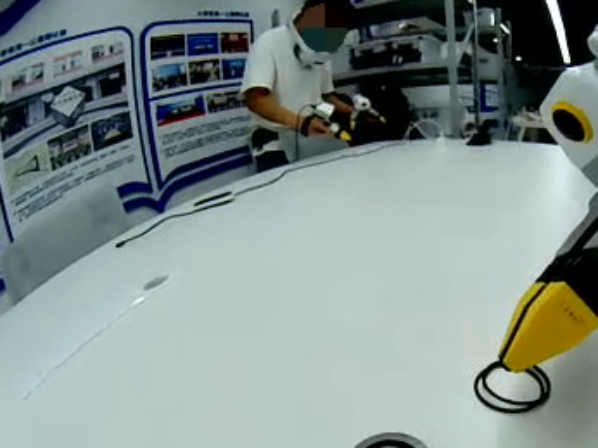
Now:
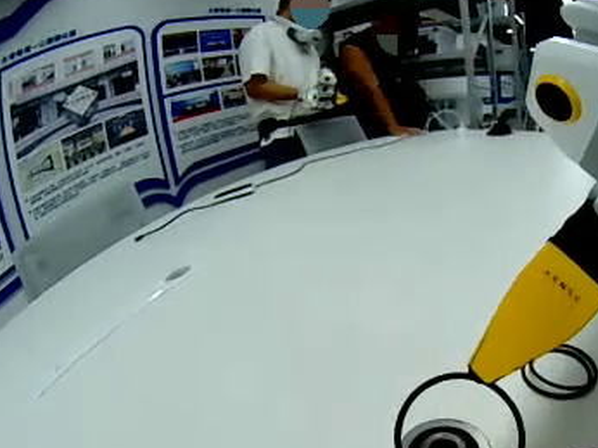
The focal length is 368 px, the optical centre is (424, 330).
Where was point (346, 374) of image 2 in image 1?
[316, 383]
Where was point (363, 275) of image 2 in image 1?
[336, 287]
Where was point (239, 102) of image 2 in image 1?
[223, 107]
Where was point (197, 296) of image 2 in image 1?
[178, 305]
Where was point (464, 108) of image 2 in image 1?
[446, 117]
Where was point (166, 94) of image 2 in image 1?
[152, 97]
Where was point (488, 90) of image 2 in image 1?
[471, 99]
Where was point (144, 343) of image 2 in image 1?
[127, 349]
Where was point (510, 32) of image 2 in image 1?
[496, 41]
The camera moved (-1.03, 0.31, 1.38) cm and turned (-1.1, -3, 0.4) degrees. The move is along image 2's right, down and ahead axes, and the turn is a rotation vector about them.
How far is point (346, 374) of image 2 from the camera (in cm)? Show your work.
Match in image 1: (316, 383)
Lens distortion: small
Without the rotation = (316, 383) rotated by (1.1, 3, -0.4) degrees = (337, 376)
Parallax in x = 337 - 346 = -9 px, too small to triangulate
Estimated depth ~ 23.0 cm
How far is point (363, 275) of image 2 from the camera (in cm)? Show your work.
Match in image 1: (336, 287)
Lens distortion: small
Without the rotation = (336, 287) rotated by (1.1, 3, -0.4) degrees = (356, 281)
Parallax in x = 356 - 363 = -7 px, too small to triangulate
Estimated depth ~ 34.2 cm
